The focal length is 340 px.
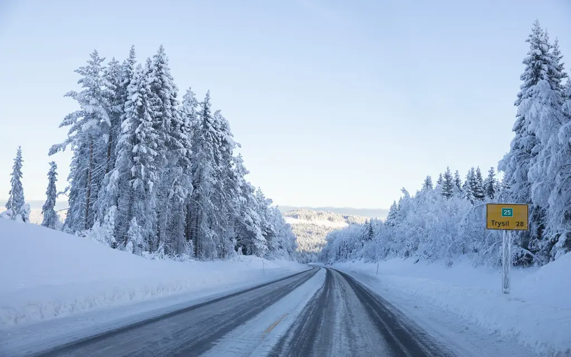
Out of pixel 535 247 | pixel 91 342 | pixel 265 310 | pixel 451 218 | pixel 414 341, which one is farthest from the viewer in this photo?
pixel 451 218

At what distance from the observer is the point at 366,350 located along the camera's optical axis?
22.2 ft

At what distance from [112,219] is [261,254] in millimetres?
25192

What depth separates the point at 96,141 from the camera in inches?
1002

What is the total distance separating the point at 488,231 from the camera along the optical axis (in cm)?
2844

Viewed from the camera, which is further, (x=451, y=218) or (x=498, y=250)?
(x=451, y=218)

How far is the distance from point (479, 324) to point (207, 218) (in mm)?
25632

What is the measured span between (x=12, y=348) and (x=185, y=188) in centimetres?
2288

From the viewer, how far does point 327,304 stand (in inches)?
511

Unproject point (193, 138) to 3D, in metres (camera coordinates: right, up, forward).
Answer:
(-8.79, 3.85, 32.25)

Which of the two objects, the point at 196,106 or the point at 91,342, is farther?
the point at 196,106

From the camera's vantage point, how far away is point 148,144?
2434 centimetres

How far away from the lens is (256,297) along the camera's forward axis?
14.2m

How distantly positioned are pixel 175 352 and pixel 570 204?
23677 millimetres

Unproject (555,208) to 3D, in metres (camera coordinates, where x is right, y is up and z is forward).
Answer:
(16.06, -1.78, 20.17)

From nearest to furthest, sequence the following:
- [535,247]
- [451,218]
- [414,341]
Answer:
[414,341] < [535,247] < [451,218]

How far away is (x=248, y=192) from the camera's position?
4281cm

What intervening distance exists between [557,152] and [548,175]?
56.4 inches

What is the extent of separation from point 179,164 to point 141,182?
6.54 m

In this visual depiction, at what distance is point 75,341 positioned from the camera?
6.57 m

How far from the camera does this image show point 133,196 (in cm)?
2456

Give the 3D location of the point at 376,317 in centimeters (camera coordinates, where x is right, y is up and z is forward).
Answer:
(288, -440, 1076)
